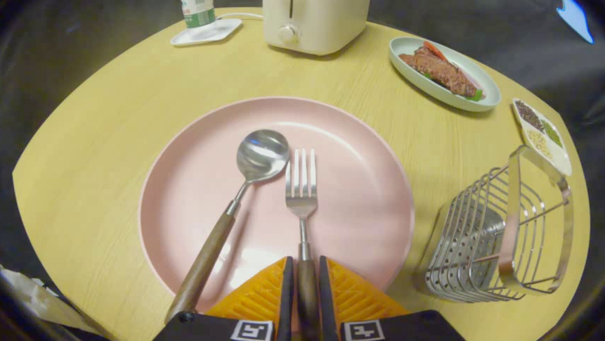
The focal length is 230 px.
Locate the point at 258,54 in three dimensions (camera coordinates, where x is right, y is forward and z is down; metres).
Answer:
(-0.070, 0.316, -0.209)

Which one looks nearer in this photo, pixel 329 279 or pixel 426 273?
pixel 329 279

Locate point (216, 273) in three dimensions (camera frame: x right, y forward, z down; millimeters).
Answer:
(-63, 145, 86)

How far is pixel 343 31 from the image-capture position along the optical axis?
11.12 inches

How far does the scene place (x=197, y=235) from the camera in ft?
0.524

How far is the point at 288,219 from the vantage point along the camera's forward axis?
171mm

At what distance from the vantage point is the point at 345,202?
176 mm

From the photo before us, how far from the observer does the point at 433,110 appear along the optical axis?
253 mm

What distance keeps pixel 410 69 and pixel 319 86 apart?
0.126m

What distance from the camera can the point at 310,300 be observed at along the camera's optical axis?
11.2cm

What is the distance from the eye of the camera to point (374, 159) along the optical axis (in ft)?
0.610

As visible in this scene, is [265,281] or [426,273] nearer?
[265,281]

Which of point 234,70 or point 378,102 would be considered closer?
point 378,102

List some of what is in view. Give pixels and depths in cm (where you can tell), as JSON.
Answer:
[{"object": "spoon", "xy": [263, 155], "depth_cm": 19.3}, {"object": "worktop", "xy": [88, 154]}, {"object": "wire cutlery holder", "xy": [502, 238]}, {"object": "fork", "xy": [301, 189], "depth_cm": 18.2}, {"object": "pink plate", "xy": [362, 154], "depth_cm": 19.4}]

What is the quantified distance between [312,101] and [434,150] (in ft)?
0.465

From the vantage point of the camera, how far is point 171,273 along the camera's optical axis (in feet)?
0.424

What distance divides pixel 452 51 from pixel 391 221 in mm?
410

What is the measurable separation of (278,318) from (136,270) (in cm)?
15.4
